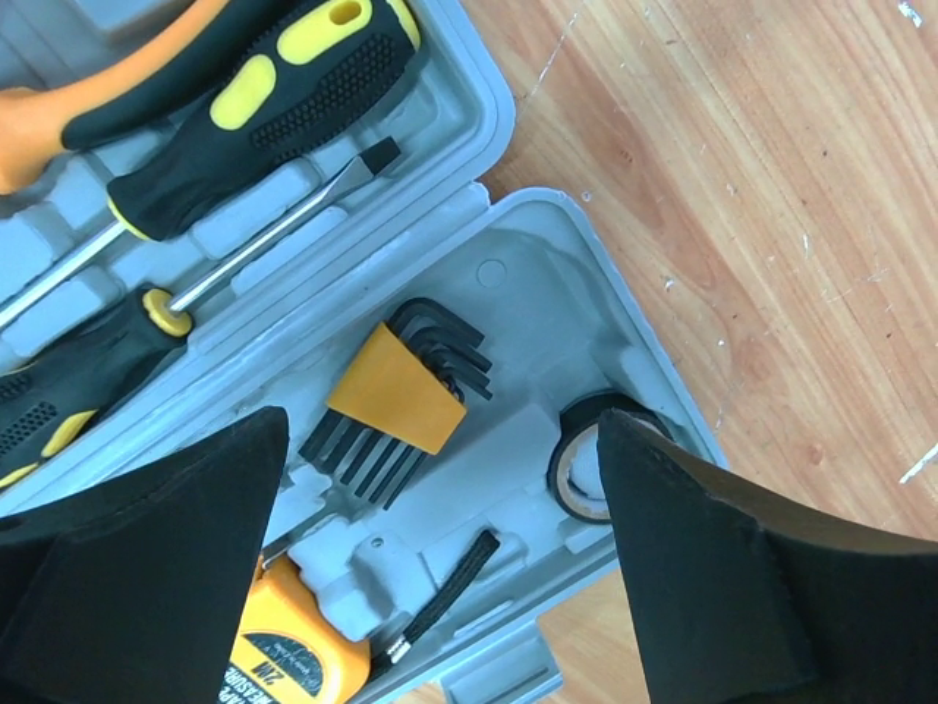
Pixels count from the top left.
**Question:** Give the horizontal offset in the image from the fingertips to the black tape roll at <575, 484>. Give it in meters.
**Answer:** 0.043 meters to the right, approximately.

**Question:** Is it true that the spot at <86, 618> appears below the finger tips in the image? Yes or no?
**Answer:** Yes.

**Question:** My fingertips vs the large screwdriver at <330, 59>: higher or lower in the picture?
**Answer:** The fingertips are lower in the picture.

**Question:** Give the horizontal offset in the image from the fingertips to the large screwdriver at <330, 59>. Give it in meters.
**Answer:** 0.023 meters to the left, approximately.

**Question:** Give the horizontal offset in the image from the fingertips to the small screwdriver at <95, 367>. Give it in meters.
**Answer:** 0.089 meters to the left, approximately.

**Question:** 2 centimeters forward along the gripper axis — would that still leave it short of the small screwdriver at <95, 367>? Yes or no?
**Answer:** No

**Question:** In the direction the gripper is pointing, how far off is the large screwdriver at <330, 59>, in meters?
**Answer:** Around 0.047 meters to go.

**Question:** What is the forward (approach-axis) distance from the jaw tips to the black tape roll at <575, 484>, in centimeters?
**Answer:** The black tape roll at <575, 484> is 0.5 centimeters ahead.

